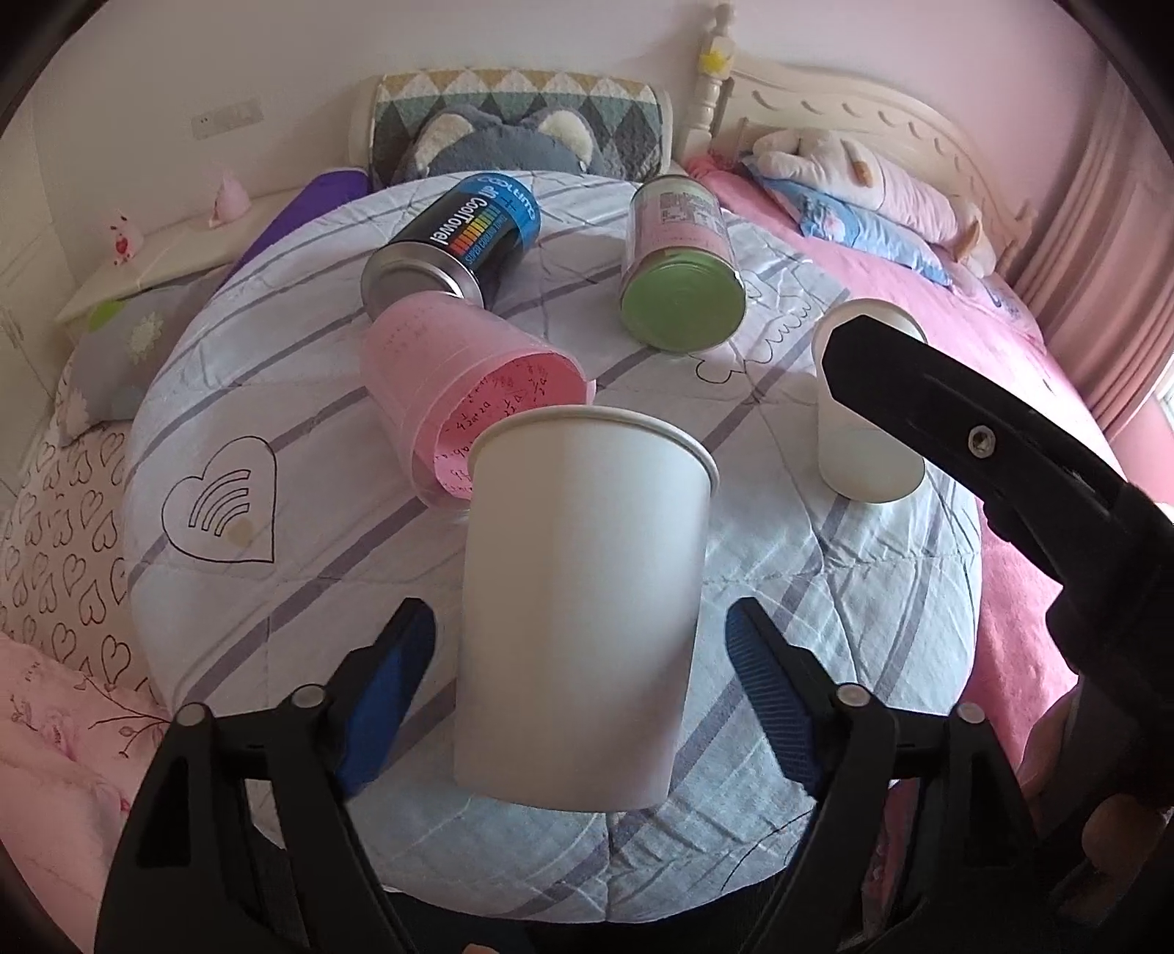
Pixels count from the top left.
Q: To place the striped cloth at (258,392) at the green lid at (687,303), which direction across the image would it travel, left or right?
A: right
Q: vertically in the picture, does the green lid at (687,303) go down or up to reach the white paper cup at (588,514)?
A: down
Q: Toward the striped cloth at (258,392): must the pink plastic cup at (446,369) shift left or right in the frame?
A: left
